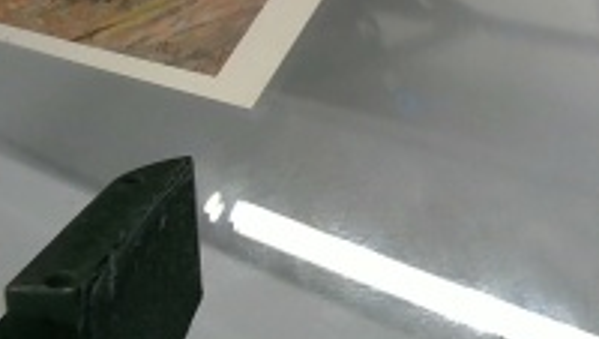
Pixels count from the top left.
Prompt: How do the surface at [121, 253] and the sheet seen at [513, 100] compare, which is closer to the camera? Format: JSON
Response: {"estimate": "surface at [121, 253]"}

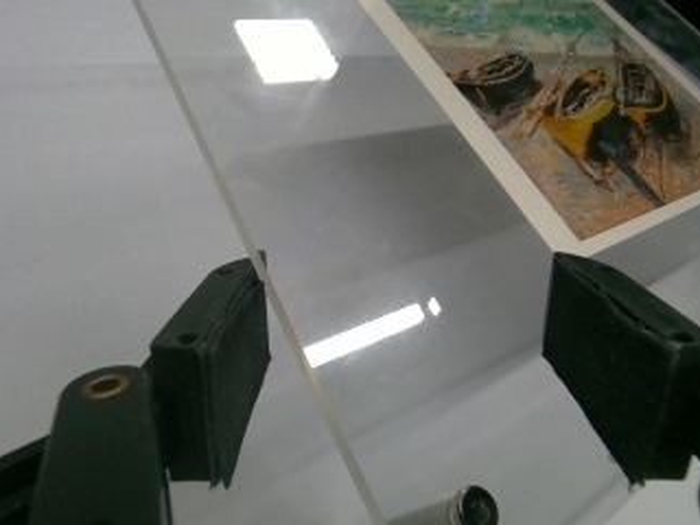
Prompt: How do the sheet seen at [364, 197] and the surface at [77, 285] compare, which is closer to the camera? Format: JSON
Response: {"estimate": "surface at [77, 285]"}

